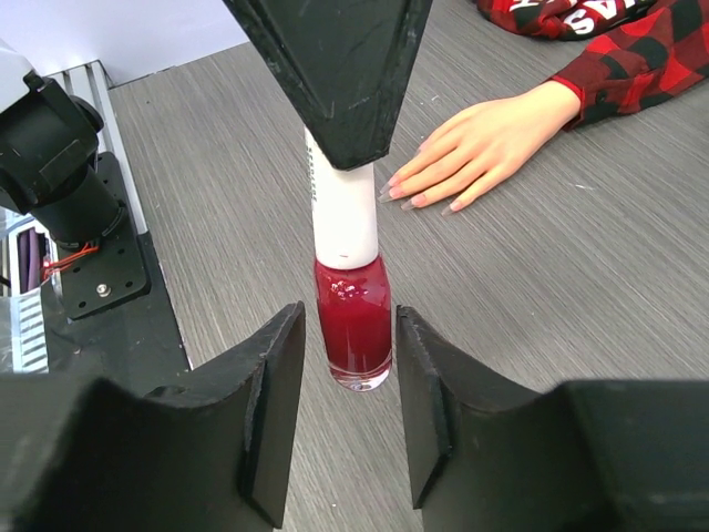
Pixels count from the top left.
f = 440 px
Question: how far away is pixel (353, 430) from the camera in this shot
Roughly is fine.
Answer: around 29 centimetres

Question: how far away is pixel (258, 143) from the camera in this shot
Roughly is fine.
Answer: around 47 centimetres

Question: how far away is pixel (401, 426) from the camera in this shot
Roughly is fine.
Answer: around 29 centimetres

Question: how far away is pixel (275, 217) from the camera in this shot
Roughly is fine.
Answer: around 41 centimetres

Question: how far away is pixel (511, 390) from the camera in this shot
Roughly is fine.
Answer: around 8 centimetres

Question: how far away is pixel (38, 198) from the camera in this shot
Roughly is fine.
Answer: around 31 centimetres

